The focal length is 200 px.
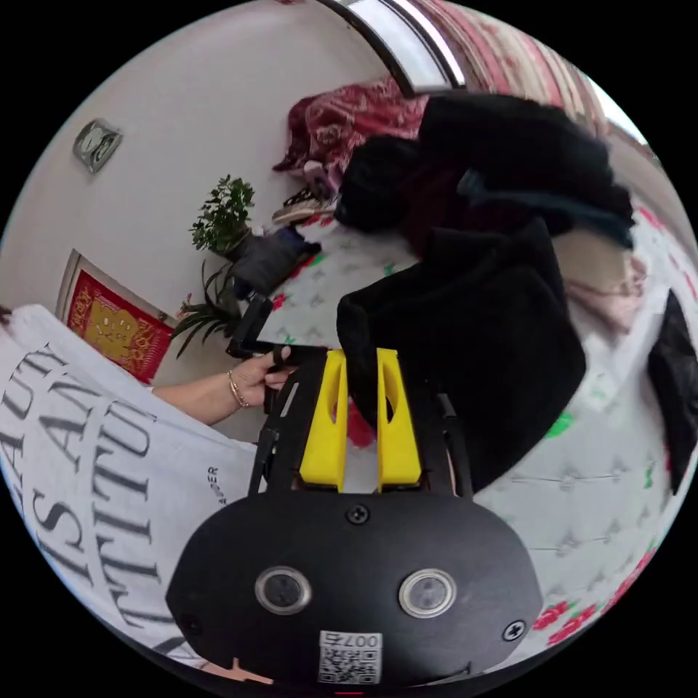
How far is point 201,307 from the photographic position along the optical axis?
129.4cm

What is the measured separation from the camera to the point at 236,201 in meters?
0.80

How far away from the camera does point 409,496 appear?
4.8 cm

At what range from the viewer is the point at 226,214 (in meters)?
0.84

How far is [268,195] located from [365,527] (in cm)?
184.7

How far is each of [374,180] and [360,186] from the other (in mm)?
49

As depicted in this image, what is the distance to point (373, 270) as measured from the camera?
0.58m

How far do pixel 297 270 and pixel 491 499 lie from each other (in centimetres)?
91.8

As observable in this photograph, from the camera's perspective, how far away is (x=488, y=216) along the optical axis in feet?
1.04

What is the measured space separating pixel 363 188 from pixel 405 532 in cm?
72.6

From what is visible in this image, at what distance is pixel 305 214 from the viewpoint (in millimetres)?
1002

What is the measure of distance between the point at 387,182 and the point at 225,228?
0.92 meters

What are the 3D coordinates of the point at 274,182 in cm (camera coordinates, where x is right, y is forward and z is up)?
(-58.5, 116.1, 133.2)

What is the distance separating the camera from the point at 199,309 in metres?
1.28

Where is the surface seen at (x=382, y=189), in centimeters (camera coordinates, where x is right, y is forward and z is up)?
(9.4, 48.2, 49.3)

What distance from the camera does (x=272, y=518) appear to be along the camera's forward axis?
4.2 cm

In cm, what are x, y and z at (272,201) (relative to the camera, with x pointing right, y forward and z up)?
(-61.2, 125.1, 120.7)
